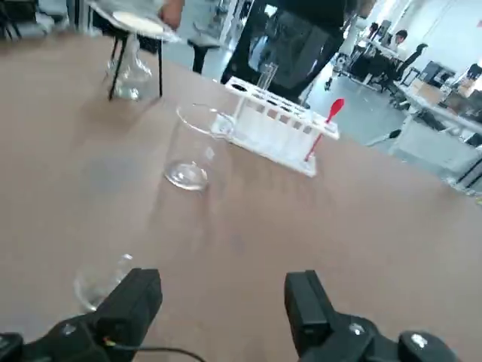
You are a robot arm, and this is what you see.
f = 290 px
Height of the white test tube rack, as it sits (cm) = 9.7
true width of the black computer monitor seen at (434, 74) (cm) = 18.0
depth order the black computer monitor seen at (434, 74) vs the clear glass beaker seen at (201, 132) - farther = black computer monitor
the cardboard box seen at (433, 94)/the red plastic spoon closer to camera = red plastic spoon
